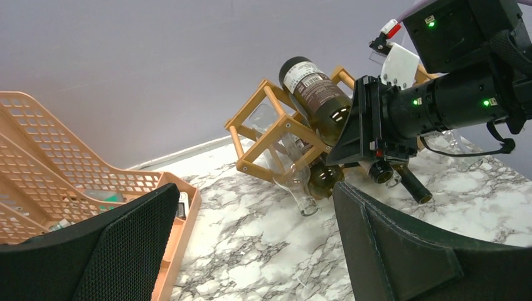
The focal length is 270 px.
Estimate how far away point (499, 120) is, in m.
0.24
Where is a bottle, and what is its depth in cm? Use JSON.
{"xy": [322, 103], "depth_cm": 41.6}
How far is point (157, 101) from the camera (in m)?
0.62
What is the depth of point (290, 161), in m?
0.49
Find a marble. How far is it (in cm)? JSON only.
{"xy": [265, 253], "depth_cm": 51.0}
